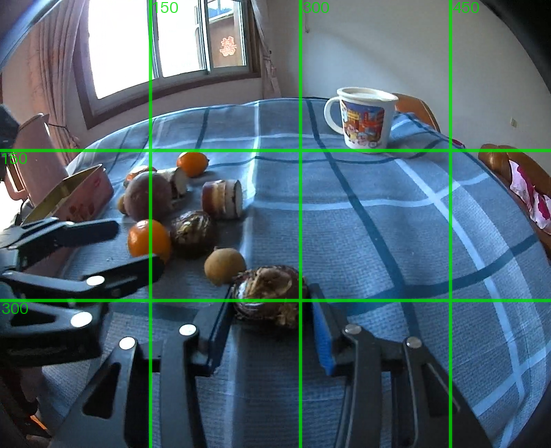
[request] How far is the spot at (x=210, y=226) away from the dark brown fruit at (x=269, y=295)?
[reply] Approximately 8.0 centimetres.
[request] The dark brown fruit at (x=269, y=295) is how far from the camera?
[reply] Depth: 10.0 centimetres.
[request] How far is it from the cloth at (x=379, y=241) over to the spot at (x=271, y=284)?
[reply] Straight line: 10.4 centimetres.
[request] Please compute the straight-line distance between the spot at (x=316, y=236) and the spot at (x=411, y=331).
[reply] My estimate is 10.1 centimetres.
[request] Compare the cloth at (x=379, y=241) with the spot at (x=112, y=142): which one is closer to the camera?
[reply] The cloth at (x=379, y=241) sits closer.
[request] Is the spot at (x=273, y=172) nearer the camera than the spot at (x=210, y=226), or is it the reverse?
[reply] The spot at (x=210, y=226) is the nearer one.
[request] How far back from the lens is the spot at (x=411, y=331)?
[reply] It's roughly 9.8 centimetres from the lens.
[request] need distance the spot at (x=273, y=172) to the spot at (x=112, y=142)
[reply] Just about 43.6 centimetres.
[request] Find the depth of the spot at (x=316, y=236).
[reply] About 16.4 centimetres.
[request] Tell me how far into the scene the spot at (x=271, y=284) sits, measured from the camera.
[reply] Close to 10.3 centimetres.
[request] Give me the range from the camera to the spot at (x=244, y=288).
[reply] I'd estimate 10.5 centimetres.
